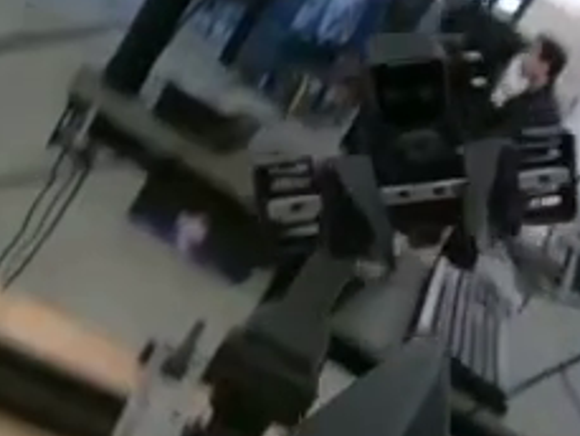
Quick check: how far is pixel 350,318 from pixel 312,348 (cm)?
Around 34 centimetres
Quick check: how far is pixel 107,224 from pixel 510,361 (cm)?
Around 252 centimetres
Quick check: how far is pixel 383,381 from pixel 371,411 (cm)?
Around 1 centimetre
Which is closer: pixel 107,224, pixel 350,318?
Pixel 350,318
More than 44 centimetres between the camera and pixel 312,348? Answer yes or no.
Yes
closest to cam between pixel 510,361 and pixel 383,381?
Pixel 383,381
